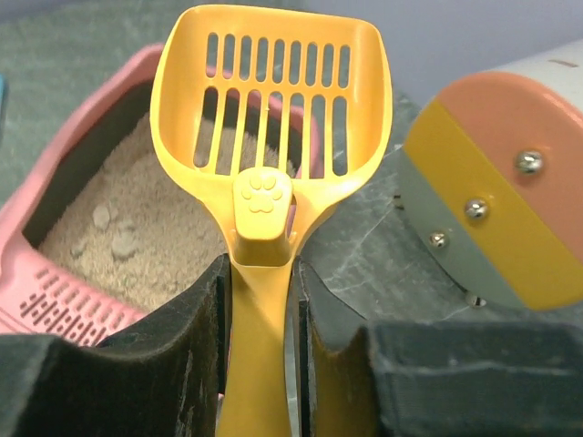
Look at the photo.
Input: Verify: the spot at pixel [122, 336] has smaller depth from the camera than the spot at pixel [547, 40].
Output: yes
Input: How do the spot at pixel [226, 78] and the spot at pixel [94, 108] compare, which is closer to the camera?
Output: That would be the spot at pixel [226, 78].
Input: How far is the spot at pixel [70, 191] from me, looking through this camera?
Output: 440 millimetres, roughly.
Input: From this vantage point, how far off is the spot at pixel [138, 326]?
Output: About 82 millimetres from the camera.
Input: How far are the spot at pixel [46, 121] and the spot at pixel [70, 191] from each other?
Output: About 142 millimetres, straight-line.
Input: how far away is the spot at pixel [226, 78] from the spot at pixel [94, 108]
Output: approx 267 millimetres
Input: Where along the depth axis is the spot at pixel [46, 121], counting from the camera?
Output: 511 millimetres.
